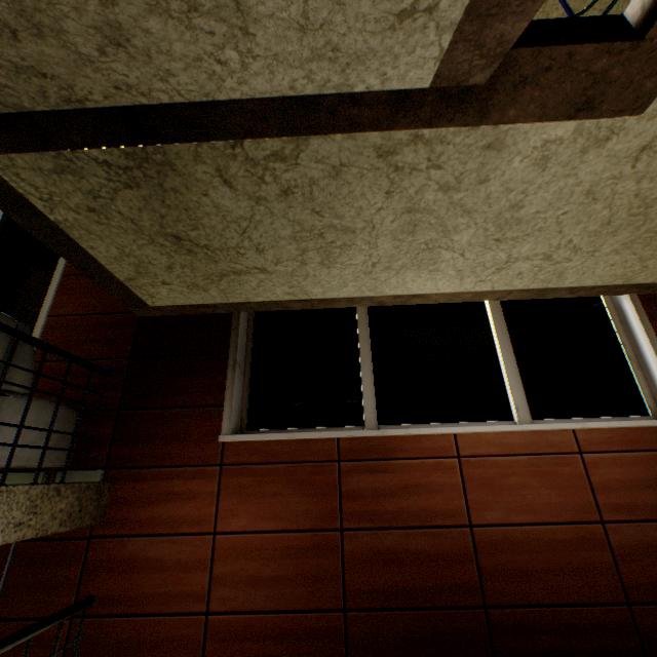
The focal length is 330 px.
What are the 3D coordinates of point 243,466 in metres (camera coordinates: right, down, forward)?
(-0.72, 1.17, 2.78)

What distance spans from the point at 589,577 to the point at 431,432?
145cm

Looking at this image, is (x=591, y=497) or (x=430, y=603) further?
(x=591, y=497)

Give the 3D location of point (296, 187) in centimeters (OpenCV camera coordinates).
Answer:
(-19, -83, 193)

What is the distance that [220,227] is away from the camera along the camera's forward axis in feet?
7.29

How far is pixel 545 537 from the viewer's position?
8.20ft

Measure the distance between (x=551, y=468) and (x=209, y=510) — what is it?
2.81 metres

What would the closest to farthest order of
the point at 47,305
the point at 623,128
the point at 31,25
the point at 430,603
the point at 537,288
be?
1. the point at 31,25
2. the point at 623,128
3. the point at 430,603
4. the point at 537,288
5. the point at 47,305

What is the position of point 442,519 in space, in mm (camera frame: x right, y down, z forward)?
(896, 1499, 2572)

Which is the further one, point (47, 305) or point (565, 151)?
point (47, 305)

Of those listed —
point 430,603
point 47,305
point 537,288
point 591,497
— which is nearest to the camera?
point 430,603

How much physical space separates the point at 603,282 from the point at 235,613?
13.6ft

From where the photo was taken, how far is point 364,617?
235cm

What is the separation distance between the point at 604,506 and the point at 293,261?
10.2ft

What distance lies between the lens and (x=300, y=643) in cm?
231

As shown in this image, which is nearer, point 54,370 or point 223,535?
point 223,535

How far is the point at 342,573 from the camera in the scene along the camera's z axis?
8.07 ft

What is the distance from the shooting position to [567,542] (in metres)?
2.48

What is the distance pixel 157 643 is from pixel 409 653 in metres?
1.77

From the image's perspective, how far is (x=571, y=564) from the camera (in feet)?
7.97

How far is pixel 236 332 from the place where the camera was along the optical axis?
129 inches

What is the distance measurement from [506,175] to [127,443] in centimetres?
353

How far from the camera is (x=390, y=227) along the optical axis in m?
2.27
